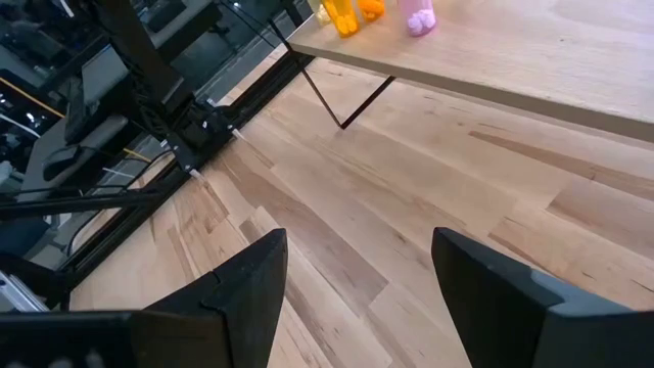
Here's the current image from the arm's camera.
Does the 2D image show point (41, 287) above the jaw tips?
No.
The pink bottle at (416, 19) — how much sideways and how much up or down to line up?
Move 0.052m right and 0.084m up to align with the pink bottle at (416, 19).
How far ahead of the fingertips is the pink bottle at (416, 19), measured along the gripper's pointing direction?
0.183m along the approach axis.
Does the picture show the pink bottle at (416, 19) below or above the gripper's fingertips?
The pink bottle at (416, 19) appears above the gripper's fingertips in the picture.
